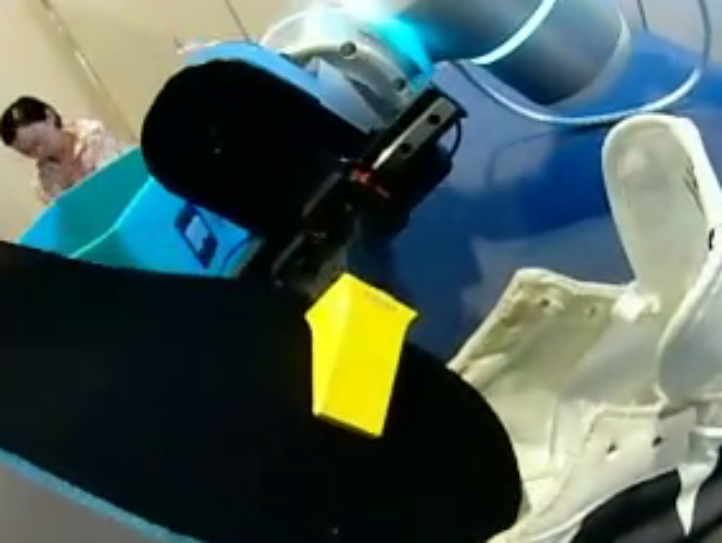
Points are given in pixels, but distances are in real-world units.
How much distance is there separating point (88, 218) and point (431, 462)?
0.746 meters

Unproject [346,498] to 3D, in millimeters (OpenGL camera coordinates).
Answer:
(-3, -53, -119)

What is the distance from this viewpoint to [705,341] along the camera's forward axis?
10.4 centimetres

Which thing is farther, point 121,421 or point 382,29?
point 382,29

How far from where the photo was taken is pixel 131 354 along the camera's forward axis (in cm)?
11.4

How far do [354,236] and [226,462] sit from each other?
3.39 inches

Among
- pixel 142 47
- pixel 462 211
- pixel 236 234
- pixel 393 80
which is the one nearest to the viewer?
pixel 393 80

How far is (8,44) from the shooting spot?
2.098m

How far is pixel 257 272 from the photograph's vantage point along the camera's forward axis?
0.729ft

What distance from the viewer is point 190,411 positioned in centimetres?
11.2

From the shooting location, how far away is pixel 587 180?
0.436 metres

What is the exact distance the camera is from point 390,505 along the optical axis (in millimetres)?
124

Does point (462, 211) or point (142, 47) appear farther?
point (142, 47)

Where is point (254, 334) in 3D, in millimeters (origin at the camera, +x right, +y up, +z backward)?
(-28, -16, -140)

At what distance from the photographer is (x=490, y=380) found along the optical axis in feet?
0.604

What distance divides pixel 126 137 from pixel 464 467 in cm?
291.2

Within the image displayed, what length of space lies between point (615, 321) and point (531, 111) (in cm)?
51.0

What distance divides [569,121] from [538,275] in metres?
0.445

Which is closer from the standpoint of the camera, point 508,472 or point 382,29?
point 508,472

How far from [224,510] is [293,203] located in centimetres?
13.6

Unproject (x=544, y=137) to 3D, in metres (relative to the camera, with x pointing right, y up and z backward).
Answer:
(0.188, 0.149, -0.538)

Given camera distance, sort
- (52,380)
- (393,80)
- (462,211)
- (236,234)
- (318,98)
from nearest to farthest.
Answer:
(52,380), (318,98), (393,80), (462,211), (236,234)

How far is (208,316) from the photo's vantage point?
0.448 feet
